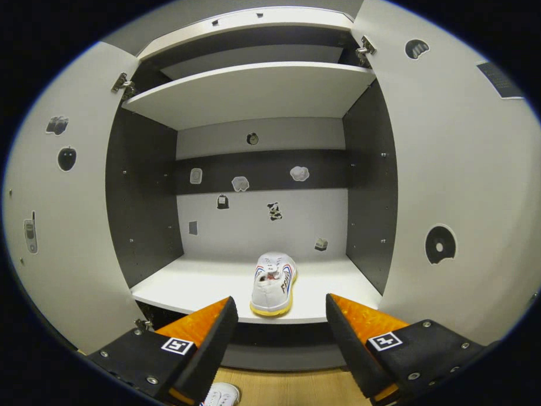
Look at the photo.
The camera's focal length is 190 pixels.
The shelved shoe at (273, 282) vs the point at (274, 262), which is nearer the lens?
the shelved shoe at (273, 282)
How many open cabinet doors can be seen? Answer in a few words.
Two doors
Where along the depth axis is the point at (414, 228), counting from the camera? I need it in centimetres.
roughly 16.6 centimetres
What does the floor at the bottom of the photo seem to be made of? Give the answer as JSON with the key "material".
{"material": "wood"}
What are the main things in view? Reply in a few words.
Open cabinet, shoes, stickers, gripper fingers, floor
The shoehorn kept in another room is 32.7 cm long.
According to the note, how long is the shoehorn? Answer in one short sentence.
The shoehorn is 32.7 cm long.
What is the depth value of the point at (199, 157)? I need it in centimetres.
roughly 51.5 centimetres
